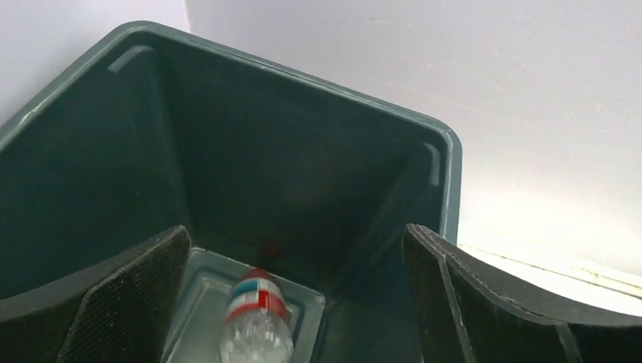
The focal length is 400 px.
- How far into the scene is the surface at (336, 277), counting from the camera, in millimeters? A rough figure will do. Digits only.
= 496
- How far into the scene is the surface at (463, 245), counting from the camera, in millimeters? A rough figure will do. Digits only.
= 650
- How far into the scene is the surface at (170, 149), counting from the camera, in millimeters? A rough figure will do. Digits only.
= 393
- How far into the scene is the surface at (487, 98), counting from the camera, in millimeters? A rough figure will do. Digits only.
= 460
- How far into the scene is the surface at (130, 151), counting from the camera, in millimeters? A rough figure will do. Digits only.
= 339
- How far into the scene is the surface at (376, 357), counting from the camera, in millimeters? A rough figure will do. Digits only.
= 284
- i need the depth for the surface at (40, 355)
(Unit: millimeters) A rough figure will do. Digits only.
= 68
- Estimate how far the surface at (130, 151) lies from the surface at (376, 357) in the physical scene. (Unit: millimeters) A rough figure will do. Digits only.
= 257
